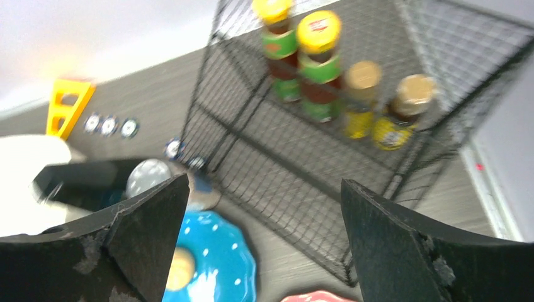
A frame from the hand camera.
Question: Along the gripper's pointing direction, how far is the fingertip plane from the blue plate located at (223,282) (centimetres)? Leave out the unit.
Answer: 2.5

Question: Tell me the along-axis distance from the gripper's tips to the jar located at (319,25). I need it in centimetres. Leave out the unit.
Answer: 14.0

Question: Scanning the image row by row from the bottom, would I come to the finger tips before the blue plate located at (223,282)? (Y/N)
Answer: N

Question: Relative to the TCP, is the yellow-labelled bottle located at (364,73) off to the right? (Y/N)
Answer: Y

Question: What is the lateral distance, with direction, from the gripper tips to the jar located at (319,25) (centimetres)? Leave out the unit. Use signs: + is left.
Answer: -4.5

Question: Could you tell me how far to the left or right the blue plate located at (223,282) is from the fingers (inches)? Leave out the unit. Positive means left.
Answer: +2.6

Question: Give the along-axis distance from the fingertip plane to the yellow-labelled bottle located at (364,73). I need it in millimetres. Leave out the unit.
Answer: 130

